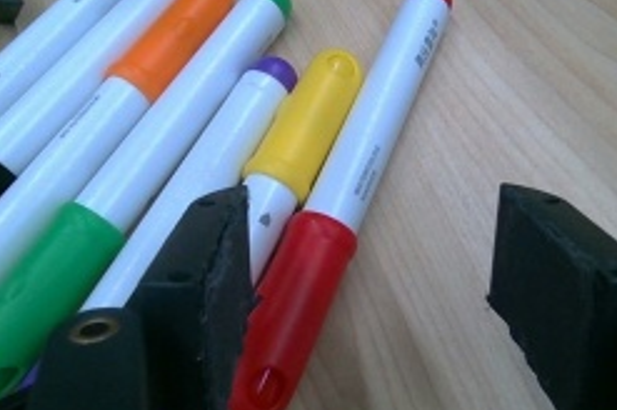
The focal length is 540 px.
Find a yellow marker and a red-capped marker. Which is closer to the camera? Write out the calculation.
Yellow marker: pixel (303, 123), depth: about 13.9 cm
Red-capped marker: pixel (298, 306), depth: about 11.6 cm
Comparison: 11.6 < 13.9
Closer to the camera: red-capped marker
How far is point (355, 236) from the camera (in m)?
0.129
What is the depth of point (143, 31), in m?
0.157
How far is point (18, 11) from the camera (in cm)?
16.3
